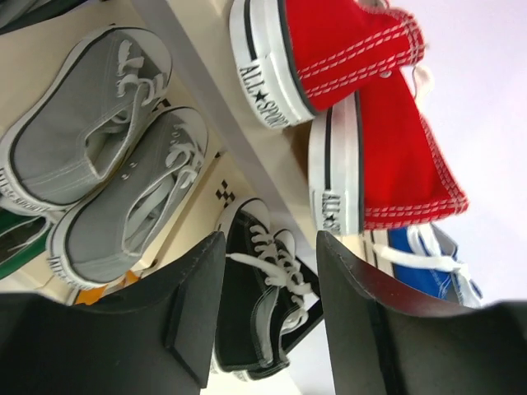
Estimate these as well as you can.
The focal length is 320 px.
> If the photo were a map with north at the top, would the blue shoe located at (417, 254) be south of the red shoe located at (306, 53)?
yes
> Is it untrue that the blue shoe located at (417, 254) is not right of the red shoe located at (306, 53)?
yes
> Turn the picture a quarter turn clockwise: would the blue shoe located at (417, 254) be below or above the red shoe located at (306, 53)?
below
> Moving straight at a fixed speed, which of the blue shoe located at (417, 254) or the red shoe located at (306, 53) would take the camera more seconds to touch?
the blue shoe
